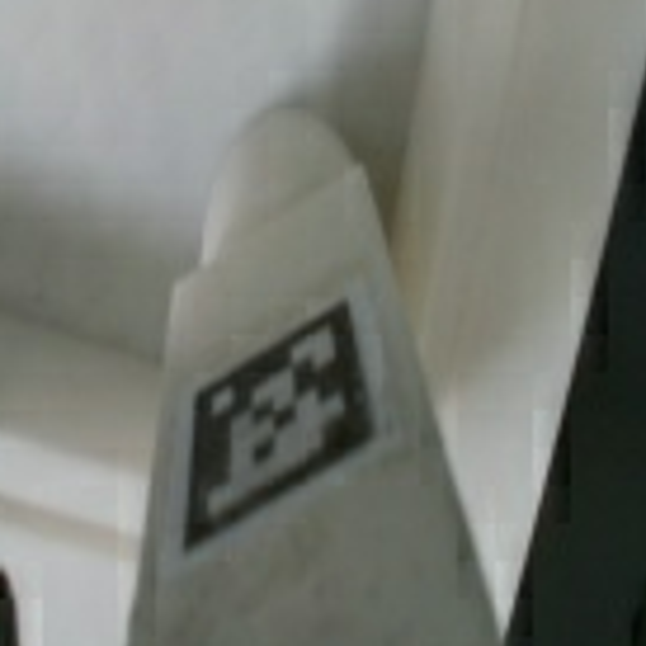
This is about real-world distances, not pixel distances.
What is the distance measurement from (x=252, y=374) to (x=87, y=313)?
2.60 inches

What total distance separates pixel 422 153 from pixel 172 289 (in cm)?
5.1

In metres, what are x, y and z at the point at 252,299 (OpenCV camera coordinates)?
(-0.010, -0.002, 0.103)

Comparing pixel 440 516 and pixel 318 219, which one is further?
pixel 318 219

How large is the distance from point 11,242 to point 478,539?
0.304 feet

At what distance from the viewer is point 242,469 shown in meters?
0.081

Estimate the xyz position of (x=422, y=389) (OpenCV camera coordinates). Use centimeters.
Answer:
(1.0, 0.4, 7.8)

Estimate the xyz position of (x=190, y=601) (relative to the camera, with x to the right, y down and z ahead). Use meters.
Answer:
(-0.013, 0.015, 0.072)

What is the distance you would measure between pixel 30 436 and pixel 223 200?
0.040 m

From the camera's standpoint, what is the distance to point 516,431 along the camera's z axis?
0.131 metres

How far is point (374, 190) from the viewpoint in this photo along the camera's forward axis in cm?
14.7

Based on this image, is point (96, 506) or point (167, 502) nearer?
point (167, 502)

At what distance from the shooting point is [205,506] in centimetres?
8.0

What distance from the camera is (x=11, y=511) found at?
124 millimetres

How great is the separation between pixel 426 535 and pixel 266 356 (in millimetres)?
33

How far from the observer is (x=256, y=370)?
92mm

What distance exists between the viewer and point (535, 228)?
0.402 feet

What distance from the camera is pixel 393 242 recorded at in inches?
5.75

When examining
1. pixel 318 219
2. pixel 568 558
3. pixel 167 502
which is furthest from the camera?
pixel 568 558

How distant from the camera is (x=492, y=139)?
0.119m

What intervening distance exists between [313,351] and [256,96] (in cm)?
5.8

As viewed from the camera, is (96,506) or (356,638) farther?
(96,506)

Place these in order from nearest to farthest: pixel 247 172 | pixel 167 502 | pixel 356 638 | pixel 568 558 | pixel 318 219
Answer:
pixel 356 638 < pixel 167 502 < pixel 318 219 < pixel 247 172 < pixel 568 558
